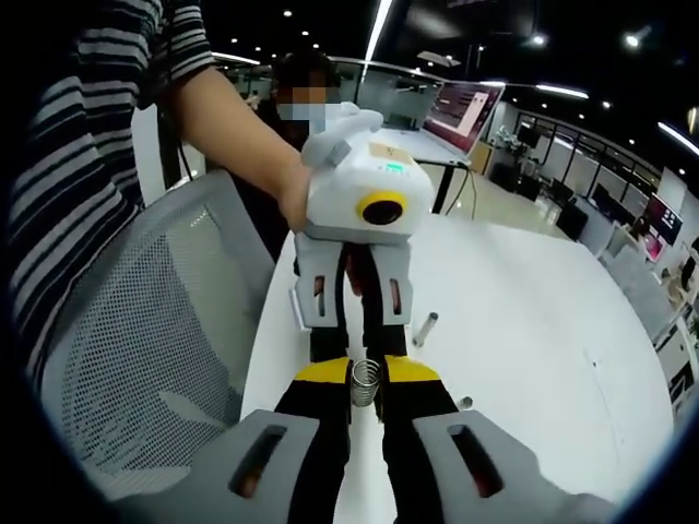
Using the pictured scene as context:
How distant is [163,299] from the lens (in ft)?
0.518

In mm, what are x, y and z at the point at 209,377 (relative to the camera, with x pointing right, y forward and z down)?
(-156, 181, 125)

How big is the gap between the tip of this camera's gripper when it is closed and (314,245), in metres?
0.081

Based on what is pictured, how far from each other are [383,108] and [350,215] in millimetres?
5533

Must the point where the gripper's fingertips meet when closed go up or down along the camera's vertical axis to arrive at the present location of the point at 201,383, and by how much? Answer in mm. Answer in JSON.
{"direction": "down", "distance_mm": 66}

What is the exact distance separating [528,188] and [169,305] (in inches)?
220.81

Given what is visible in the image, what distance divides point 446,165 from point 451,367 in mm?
462

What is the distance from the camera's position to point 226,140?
182 millimetres

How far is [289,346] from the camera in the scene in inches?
9.72

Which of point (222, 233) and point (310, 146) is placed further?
point (222, 233)

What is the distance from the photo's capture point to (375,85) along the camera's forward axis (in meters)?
4.219

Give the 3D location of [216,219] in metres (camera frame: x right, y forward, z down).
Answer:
(-0.175, 0.245, -0.047)

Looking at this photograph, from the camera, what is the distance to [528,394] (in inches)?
8.29

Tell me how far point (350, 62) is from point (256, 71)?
215.2 cm

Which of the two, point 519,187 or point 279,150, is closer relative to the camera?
point 279,150

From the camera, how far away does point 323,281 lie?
146 millimetres

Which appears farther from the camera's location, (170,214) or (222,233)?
(222,233)

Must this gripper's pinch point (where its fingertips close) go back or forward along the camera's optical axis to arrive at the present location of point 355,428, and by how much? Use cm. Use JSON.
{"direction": "forward", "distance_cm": 5.7}

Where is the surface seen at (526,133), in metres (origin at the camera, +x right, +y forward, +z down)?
(3.672, 3.491, -2.709)

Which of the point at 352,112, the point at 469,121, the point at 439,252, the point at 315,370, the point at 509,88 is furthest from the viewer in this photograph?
the point at 509,88

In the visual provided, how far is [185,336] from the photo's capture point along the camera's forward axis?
0.171m

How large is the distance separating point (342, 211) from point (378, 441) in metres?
0.212

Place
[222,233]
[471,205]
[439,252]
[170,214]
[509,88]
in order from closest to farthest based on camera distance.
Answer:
[170,214]
[222,233]
[439,252]
[471,205]
[509,88]

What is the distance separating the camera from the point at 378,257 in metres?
0.160

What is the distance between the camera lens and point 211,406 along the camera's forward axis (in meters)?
0.166

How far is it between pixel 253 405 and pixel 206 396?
0.052 meters

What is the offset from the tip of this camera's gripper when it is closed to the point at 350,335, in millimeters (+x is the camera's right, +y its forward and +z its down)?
(-14, 147, 34)
